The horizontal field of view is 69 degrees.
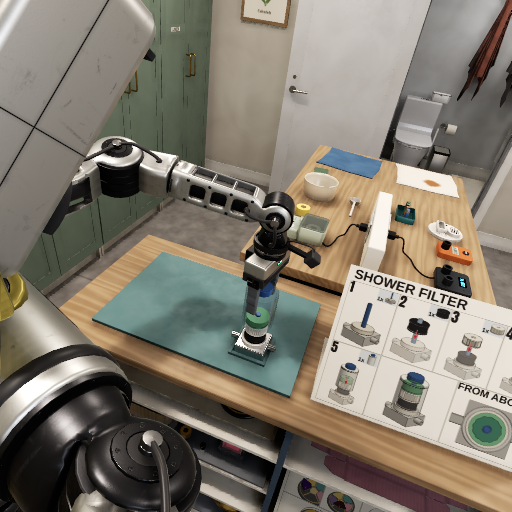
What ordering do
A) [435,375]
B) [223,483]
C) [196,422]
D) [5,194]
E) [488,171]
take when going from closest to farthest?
[5,194] < [435,375] < [196,422] < [223,483] < [488,171]

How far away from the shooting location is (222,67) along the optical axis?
3253mm

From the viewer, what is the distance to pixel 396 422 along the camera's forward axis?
76.2 cm

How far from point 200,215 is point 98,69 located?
2816mm

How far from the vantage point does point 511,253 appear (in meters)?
3.213

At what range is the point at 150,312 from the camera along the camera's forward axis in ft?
3.060

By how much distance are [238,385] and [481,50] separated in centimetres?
459.2

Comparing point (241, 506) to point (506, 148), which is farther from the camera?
point (506, 148)

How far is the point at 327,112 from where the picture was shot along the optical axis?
2998 millimetres

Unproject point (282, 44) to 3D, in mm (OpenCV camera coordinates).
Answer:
(212, -1696, 3000)

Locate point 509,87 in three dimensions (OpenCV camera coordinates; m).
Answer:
(2.601, -1.729, 3.839)

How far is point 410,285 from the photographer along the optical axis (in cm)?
74.5

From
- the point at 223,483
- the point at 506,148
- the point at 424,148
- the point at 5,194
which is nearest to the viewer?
the point at 5,194

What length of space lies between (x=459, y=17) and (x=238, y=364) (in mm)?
4612

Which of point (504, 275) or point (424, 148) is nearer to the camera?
point (504, 275)

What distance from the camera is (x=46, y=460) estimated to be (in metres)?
0.255

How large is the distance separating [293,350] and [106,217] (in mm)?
1851

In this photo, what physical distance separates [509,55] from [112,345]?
4.835 m

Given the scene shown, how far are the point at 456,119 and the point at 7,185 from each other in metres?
5.040

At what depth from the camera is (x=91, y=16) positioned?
26.1 centimetres

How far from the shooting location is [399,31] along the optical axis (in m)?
2.630

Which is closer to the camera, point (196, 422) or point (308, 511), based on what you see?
point (196, 422)

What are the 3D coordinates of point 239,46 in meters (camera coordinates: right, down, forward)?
(-0.137, -1.746, 3.118)
